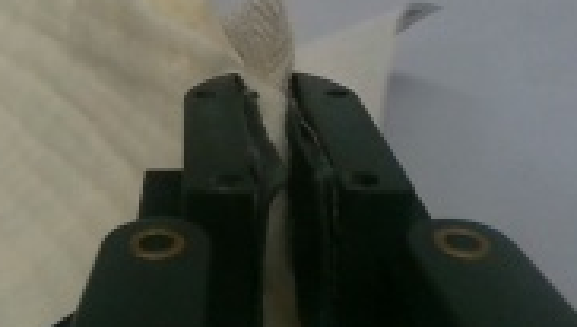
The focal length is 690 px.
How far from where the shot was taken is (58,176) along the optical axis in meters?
0.16

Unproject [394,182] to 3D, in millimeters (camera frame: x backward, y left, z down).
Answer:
(-84, -12, 2)

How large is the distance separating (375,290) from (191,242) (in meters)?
0.02

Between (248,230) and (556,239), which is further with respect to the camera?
(556,239)

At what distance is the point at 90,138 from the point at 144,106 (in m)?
0.01

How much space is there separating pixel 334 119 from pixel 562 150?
0.265ft

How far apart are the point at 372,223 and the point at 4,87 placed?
12.4 cm

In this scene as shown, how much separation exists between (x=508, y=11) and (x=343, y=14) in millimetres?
40

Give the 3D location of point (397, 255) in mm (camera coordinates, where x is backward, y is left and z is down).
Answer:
(-79, -12, 10)

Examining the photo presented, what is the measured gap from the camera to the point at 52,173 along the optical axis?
161 mm

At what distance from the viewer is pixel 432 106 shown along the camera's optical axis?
6.48 inches

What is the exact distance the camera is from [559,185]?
156mm

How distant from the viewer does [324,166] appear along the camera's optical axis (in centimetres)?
8.8

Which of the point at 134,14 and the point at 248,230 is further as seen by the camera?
the point at 134,14

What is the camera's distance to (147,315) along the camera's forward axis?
63 mm

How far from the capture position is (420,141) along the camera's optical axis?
0.529 feet

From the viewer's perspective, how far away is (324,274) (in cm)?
8.5

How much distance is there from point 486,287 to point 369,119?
36mm

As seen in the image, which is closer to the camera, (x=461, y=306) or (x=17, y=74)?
(x=461, y=306)

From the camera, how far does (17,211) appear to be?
0.513 feet

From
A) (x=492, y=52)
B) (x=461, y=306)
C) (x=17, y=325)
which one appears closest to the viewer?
(x=461, y=306)

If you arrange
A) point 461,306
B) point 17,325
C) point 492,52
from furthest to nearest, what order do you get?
point 492,52, point 17,325, point 461,306

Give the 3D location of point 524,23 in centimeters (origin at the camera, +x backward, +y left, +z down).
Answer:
(-17.4, -5.7, -3.5)
